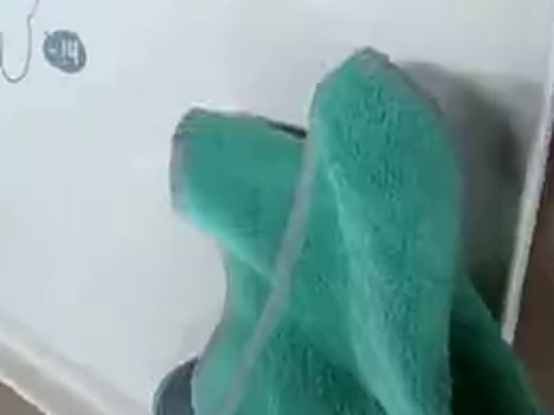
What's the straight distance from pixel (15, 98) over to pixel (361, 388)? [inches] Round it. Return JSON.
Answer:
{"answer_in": 9}
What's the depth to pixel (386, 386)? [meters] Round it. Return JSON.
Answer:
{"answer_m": 0.17}
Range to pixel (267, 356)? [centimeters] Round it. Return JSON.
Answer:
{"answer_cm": 21}
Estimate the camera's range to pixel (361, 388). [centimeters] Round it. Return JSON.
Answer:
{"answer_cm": 19}
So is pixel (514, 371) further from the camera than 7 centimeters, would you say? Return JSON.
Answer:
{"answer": true}
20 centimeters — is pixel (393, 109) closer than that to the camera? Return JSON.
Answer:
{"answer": true}
